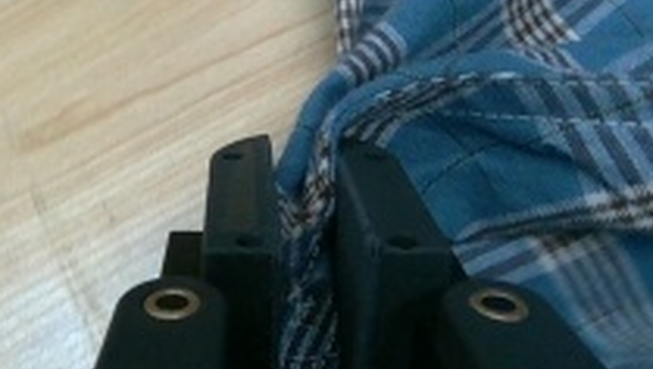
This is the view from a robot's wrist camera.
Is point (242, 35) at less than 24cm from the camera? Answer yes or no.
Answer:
Yes
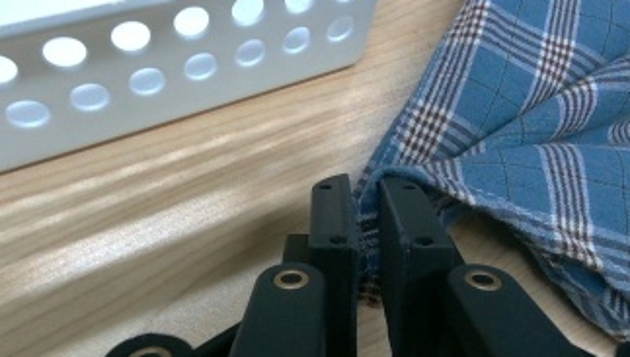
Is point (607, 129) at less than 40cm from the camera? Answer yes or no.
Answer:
Yes
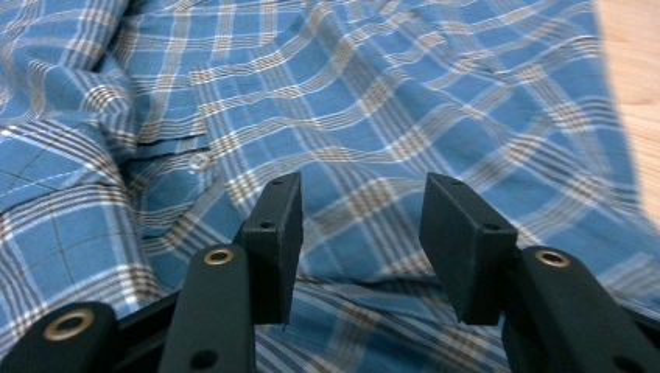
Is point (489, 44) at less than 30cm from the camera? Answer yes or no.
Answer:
Yes
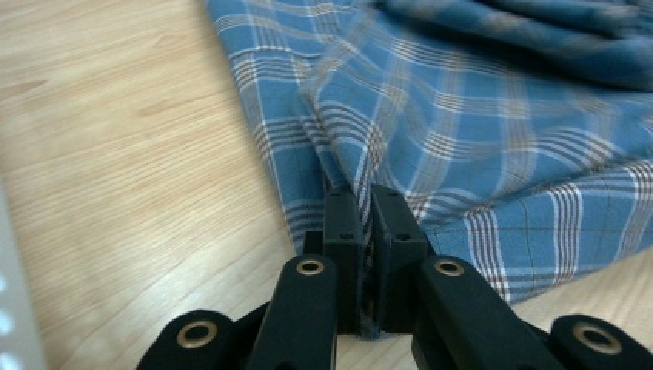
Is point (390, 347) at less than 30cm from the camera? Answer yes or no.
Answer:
Yes
